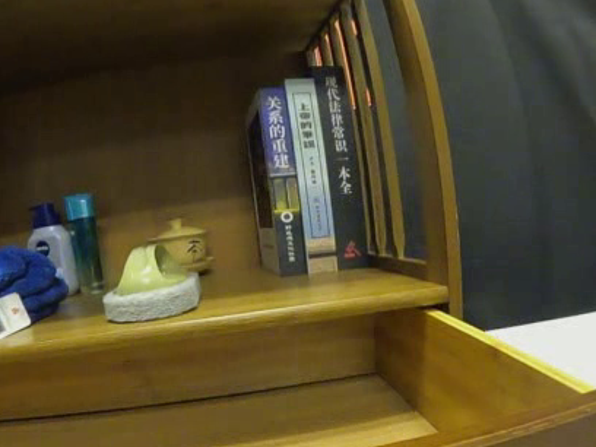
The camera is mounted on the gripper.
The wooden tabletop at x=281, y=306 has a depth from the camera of 357 millimetres.
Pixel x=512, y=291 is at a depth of 1099 millimetres.
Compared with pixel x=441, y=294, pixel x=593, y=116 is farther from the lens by 710 millimetres.
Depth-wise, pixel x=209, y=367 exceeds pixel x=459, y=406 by 136 millimetres.
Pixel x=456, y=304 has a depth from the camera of 367 millimetres.
